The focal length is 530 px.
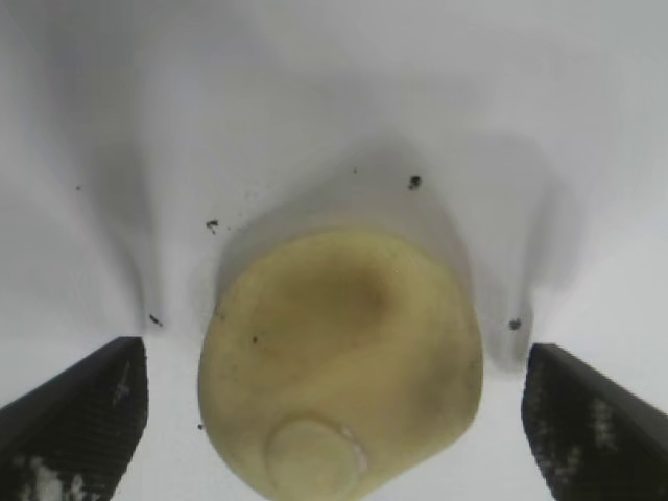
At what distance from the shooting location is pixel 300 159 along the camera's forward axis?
0.390ft

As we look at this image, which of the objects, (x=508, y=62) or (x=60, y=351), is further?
(x=60, y=351)

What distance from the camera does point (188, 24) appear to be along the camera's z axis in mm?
111

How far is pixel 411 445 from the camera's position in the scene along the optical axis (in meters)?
0.10

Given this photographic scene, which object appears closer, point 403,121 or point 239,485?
point 403,121

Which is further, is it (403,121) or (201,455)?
(201,455)

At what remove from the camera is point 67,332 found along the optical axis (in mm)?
133

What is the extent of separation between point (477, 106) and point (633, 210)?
0.141 feet

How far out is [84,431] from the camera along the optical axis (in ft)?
0.31

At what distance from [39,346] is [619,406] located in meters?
0.13

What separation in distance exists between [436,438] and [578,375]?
0.03 meters

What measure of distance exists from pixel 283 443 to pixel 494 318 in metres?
0.06

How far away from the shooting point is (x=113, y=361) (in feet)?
0.34

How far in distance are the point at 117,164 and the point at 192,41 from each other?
3.2 cm

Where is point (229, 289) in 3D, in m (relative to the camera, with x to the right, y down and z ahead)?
(-0.025, 0.011, 0.121)

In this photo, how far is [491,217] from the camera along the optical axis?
122 millimetres

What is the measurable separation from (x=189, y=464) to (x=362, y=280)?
0.08 meters

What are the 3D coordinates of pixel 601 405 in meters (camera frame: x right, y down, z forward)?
(0.045, 0.029, 0.093)

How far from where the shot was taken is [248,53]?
11.2cm

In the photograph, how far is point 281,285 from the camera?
11.2 centimetres

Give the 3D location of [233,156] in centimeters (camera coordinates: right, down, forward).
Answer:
(-2.3, -1.8, 11.9)
